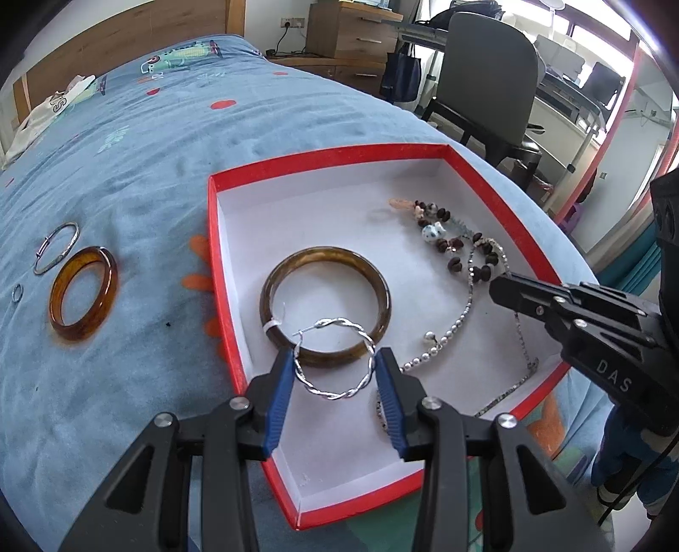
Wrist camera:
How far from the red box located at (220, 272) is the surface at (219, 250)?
0.019 m
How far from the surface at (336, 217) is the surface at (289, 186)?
0.042 m
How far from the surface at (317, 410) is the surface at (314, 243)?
0.107 m
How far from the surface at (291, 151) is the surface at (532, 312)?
0.244 m
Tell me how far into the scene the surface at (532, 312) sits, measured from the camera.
0.113 m
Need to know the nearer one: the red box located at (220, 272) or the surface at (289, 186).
The red box located at (220, 272)
